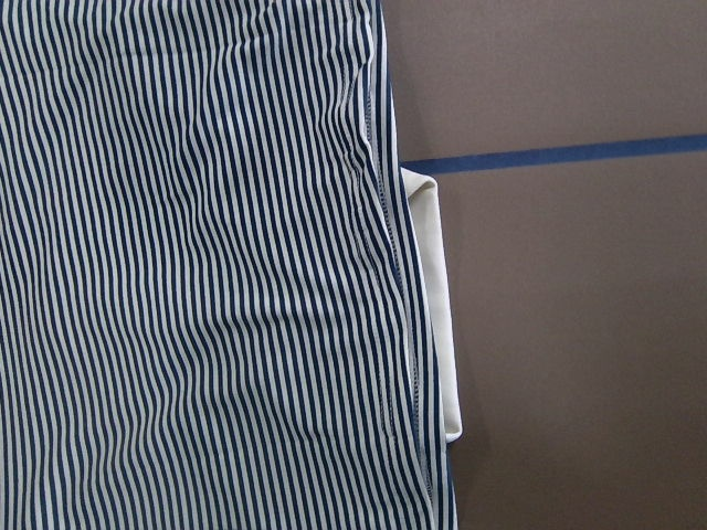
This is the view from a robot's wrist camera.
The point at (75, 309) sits 330 mm from the camera.
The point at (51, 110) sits 330 mm from the camera.
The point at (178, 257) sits 325 mm from the camera.
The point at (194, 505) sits 322 mm from the camera.
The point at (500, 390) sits 317 mm from the camera.
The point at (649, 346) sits 309 mm from the camera.
